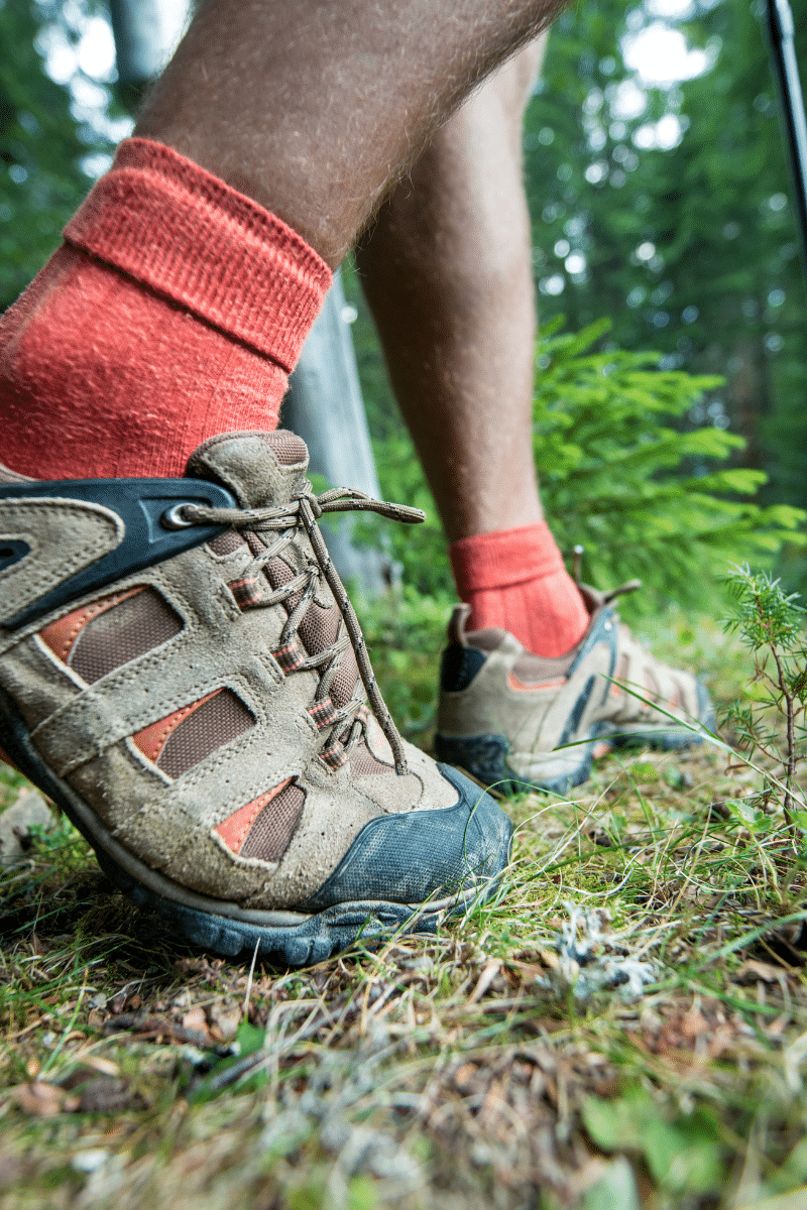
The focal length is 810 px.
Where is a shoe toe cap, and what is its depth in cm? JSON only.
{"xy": [423, 852], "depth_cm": 34.5}
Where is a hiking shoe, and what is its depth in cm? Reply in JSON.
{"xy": [558, 702], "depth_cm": 51.5}
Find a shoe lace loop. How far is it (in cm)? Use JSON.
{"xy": [310, 580], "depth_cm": 35.9}
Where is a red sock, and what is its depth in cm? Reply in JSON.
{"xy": [521, 588], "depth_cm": 53.5}
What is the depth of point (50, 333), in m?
0.302
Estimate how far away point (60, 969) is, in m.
0.339
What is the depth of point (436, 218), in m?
0.517
